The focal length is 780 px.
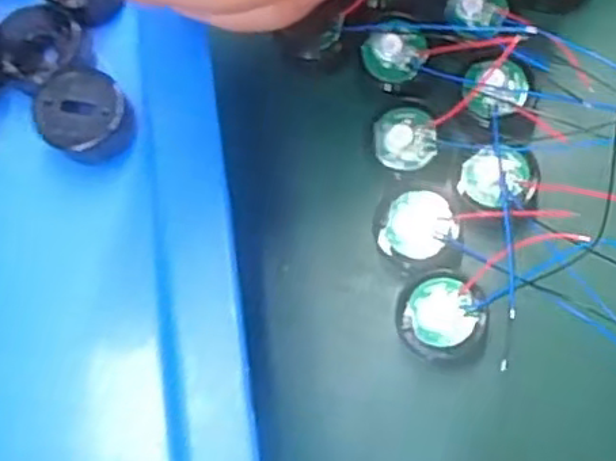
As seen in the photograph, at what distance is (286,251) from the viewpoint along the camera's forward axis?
0.194 m

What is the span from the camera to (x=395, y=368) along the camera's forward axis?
18.3 cm

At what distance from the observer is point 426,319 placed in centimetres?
17.3

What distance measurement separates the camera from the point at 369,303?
0.186 meters

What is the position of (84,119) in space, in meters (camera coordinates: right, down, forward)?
(-0.051, -0.026, 0.196)

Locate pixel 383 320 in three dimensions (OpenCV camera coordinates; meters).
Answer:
(0.019, 0.022, 0.185)

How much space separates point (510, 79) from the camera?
186 millimetres

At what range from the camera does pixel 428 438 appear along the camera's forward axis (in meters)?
0.179

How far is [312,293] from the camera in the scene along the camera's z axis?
0.189 m

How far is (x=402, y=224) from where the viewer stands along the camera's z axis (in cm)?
17.9

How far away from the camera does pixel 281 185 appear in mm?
200

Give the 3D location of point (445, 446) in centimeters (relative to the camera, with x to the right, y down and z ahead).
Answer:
(3.3, 5.1, 17.9)
